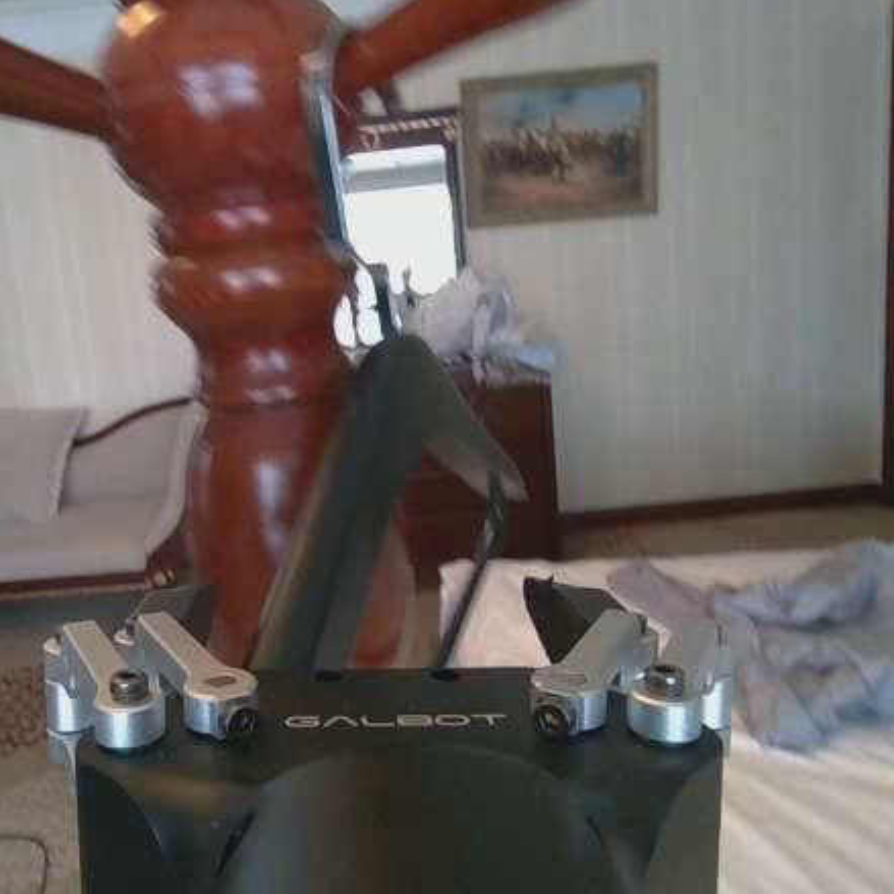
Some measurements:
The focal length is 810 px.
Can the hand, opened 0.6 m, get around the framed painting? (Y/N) N.
